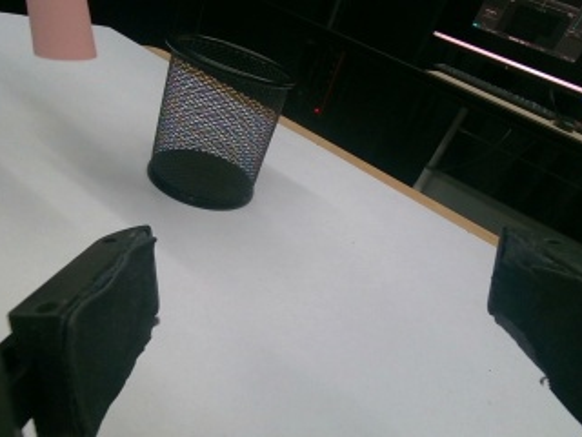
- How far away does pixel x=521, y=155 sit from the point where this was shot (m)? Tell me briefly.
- Pixel x=521, y=155 is at a depth of 1.545 metres.
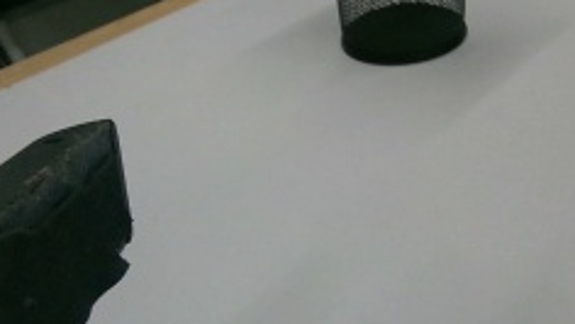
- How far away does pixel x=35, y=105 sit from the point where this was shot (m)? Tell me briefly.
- Pixel x=35, y=105 is at a depth of 0.378 metres.
